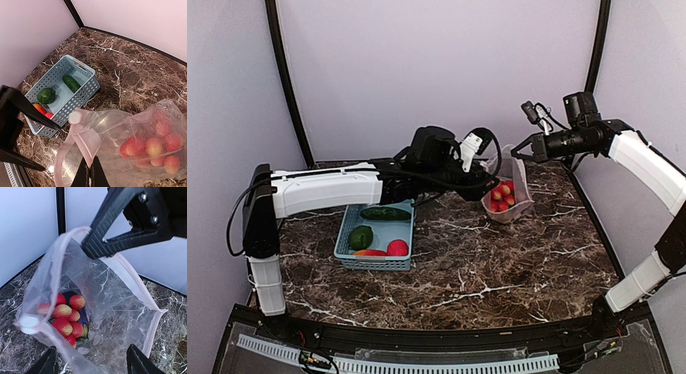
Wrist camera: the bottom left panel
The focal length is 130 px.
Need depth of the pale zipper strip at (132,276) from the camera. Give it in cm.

Roughly 12.2 centimetres.

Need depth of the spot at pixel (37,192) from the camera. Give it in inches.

Around 17.2 inches.

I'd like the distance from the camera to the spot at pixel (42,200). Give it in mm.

I'd say 482 millimetres.

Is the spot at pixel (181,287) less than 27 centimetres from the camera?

No

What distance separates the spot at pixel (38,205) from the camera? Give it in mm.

473 millimetres from the camera.

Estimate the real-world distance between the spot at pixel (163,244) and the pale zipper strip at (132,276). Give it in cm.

Around 45.4 centimetres.

